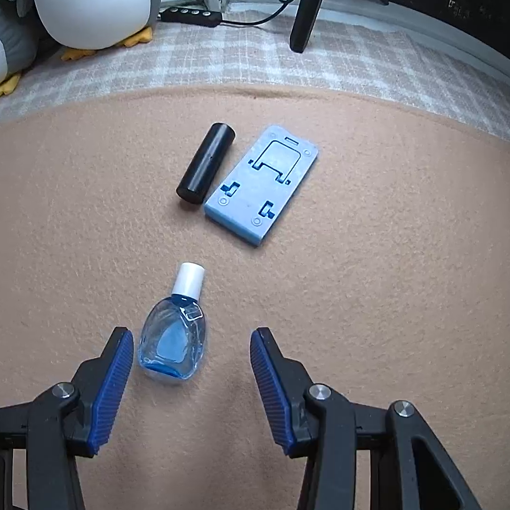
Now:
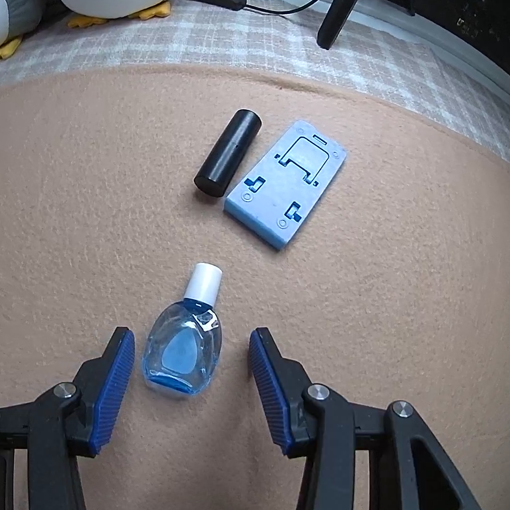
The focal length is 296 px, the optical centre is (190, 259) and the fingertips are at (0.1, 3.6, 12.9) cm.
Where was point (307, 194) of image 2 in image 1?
[279, 192]
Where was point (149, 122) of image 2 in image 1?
[138, 143]
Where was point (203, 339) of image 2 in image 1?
[189, 329]
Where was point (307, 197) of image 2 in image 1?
[279, 195]
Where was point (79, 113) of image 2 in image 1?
[77, 141]
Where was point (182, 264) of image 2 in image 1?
[171, 265]
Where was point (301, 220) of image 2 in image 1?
[275, 217]
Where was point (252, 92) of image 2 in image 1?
[228, 104]
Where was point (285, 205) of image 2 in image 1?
[259, 205]
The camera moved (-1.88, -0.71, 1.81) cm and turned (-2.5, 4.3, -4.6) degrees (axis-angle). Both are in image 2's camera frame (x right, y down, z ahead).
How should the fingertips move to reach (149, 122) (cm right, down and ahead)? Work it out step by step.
Match in image 1: (138, 143)
Lens distortion: large, but it mostly cancels out here
Corrected for the turn = (138, 143) rotated by (2.5, -4.3, 4.6) degrees = (124, 121)
Shift in x = 124 - 149 = -25 px
Pixels from centre = 124 - 190 = -66 px
Depth = (focal length * move right - pixels from centre * move ahead) / shift = (296 * (-1.88) - (-66) * 1.81) / (-25) = (-556.48 - (-119.46)) / (-25) = -437.02 / (-25) = 17.5 cm
Right of the camera ≈ -2.7 cm
Down from the camera ≈ -8.8 cm
Offset = (right, down, depth) - fingertips = (-2.7, -8.8, 17.5) - (0.1, 3.6, 12.9) = (-2.8, -12.4, 4.6) cm
Between the fingers? no
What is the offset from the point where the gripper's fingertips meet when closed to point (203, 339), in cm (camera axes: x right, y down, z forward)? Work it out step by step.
Match in image 1: (189, 329)
Lens distortion: small
Corrected for the turn = (189, 329) rotated by (2.5, -4.3, 4.6) degrees = (162, 315)
Shift in x = 162 - 203 = -41 px
Pixels from centre = 162 - 190 = -28 px
Depth = (focal length * move right - pixels from centre * move ahead) / shift = (296 * (-1.88) - (-28) * 1.81) / (-41) = (-556.48 - (-50.68)) / (-41) = -505.8 / (-41) = 12.3 cm
Right of the camera = (x - centre x) * depth / focal length = (203 - 190) * 12.3 / 296 = 0.5 cm
Down from the camera = (y - centre y) * depth / focal length = (339 - 259) * 12.3 / 296 = 3.3 cm
Offset = (right, down, depth) - fingertips = (0.5, 3.3, 12.3) - (0.1, 3.6, 12.9) = (0.4, -0.3, -0.6) cm
Between the fingers? yes
